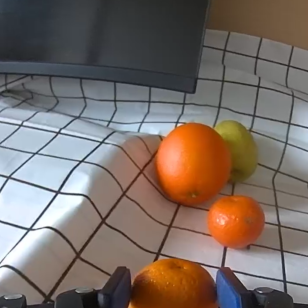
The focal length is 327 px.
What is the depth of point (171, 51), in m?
0.314
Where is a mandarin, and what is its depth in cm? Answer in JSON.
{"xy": [173, 299], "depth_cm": 13.1}
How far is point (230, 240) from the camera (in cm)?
23.8
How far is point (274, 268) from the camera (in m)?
0.235
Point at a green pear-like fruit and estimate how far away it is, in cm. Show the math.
Location: (238, 150)
Opposite edges: (230, 120), (247, 178)
Size in pixels = √((247 − 230)² + (178 − 120)²) = 60 px
Real size ≈ 6.6 cm
Depth = focal length × real size ÷ size in pixels = 327 × 6.6 ÷ 60 = 36.0 cm
